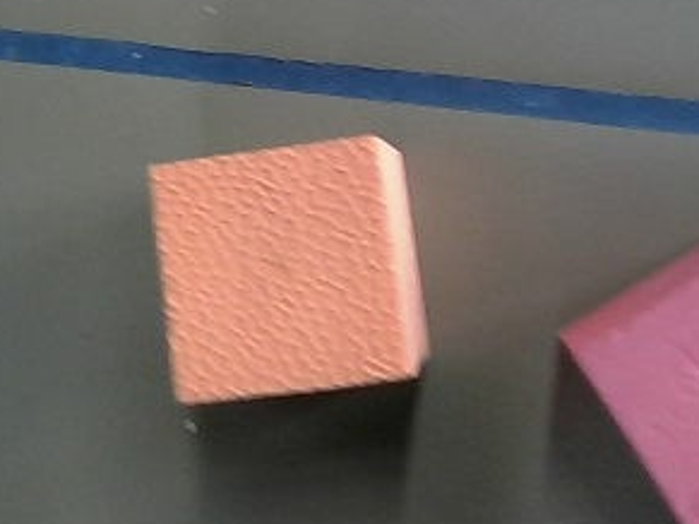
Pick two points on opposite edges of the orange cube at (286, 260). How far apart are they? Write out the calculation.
Physical span ≈ 5.9 cm
Opposite edges: (271, 151), (304, 389)
Span in the image = √((304 − 271)² + (389 − 151)²) = 240 px
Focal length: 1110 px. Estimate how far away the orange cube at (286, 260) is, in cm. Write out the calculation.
Distance = focal length × physical span / span in the image = 1110 × 5.9 / 240 = 27.3 cm
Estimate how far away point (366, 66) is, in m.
0.334
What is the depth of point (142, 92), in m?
0.345
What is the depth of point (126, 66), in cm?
34.7
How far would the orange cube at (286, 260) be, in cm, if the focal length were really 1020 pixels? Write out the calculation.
Distance = focal length × physical span / span in the image = 1020 × 5.9 / 240 = 25.1 cm
